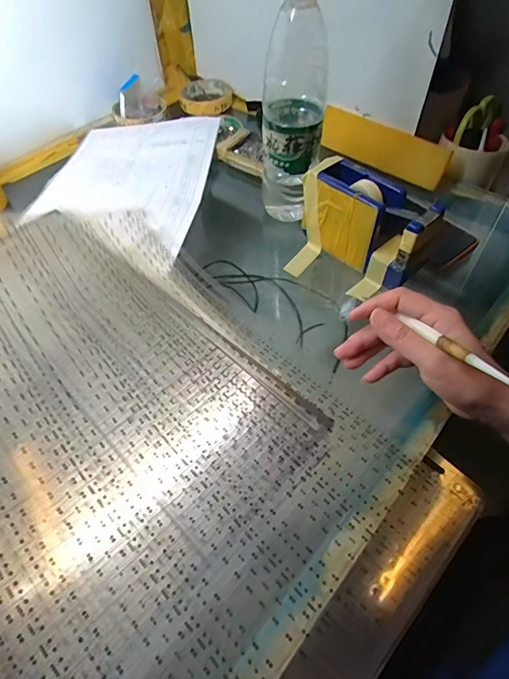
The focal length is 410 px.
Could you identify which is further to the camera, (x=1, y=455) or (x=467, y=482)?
(x=467, y=482)

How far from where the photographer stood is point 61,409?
28.7cm

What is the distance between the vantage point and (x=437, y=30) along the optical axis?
1.434 ft

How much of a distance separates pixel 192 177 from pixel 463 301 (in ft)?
1.509

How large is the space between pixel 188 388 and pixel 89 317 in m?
0.101

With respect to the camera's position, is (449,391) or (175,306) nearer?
(449,391)

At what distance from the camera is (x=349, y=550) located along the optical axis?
10.80 inches

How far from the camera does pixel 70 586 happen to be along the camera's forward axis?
0.234 meters

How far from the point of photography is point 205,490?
0.950 feet

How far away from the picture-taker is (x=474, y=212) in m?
0.535

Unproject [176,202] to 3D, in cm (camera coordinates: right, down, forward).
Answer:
(-10.1, -17.6, 52.7)

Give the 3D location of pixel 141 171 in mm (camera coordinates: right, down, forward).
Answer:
(-156, -232, 567)

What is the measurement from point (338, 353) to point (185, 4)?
2.127 feet

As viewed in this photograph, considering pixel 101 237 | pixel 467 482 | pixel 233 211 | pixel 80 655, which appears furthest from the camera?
pixel 233 211

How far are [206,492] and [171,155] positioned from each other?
46.8 cm

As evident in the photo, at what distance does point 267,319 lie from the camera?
631 millimetres

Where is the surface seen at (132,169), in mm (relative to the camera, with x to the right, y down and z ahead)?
(-170, -236, 571)

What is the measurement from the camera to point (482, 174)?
0.535 meters

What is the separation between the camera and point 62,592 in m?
0.231

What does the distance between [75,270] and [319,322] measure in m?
0.367

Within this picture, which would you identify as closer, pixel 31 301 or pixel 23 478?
pixel 23 478

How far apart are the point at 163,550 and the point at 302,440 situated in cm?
12.6

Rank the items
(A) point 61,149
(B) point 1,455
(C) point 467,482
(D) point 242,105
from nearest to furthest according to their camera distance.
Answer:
(B) point 1,455, (C) point 467,482, (A) point 61,149, (D) point 242,105
